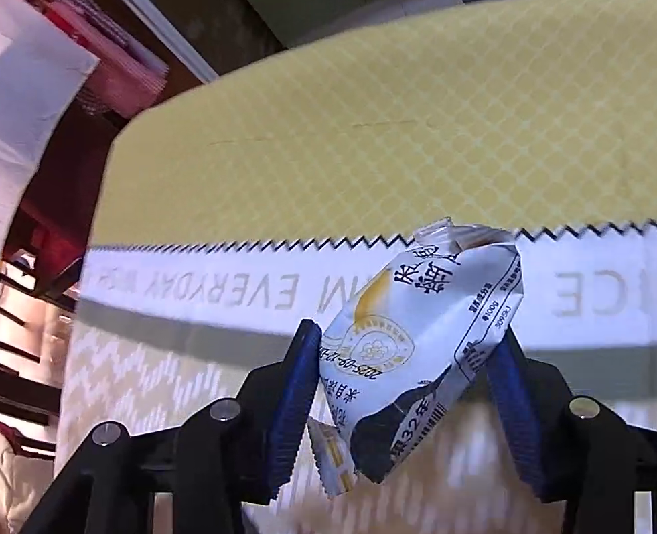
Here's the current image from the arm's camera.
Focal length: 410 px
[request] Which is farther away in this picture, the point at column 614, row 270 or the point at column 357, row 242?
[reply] The point at column 357, row 242 is the farther one.
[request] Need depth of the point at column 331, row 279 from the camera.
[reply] It's about 201 millimetres away.
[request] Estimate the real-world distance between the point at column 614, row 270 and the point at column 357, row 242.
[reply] About 119 millimetres, straight-line.
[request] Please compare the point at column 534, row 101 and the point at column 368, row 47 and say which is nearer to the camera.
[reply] Should be the point at column 534, row 101.
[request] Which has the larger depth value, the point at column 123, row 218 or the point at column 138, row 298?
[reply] The point at column 123, row 218, it's more distant.
